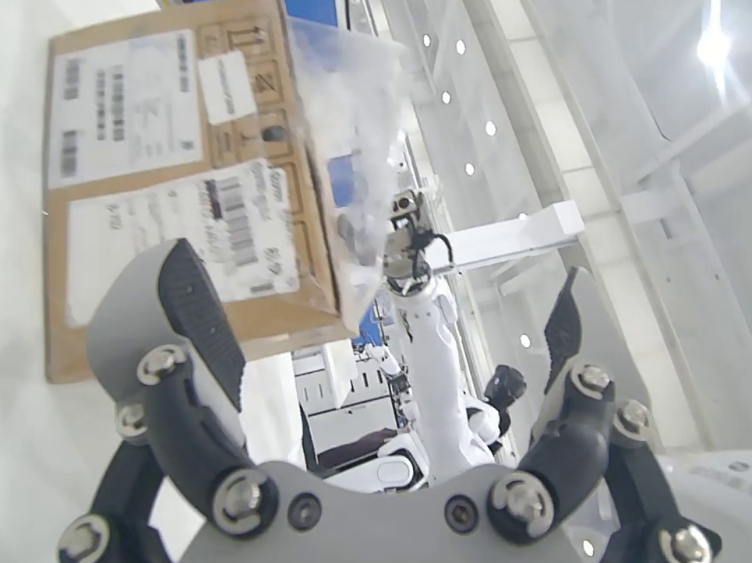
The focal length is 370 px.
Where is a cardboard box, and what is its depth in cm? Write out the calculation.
Pixel: (175, 129)
Endpoints: (44, 207), (314, 166)
Apparent size = sqrt((314 - 44)^2 + (207 - 166)^2) = 273 px
Actual size ≈ 16.1 cm
Distance = focal length * actual size / apparent size = 370 * 16.1 / 273 = 21.8 cm
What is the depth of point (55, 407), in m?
0.193
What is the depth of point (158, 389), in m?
0.074
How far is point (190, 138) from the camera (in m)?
0.221
